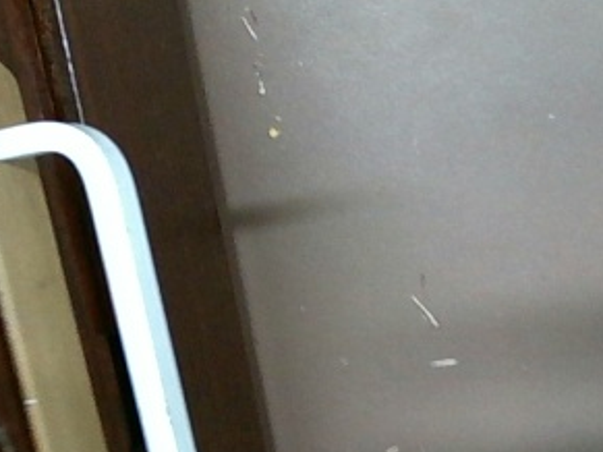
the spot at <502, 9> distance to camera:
0.321 m
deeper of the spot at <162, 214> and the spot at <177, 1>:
the spot at <177, 1>
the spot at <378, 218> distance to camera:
0.343 m
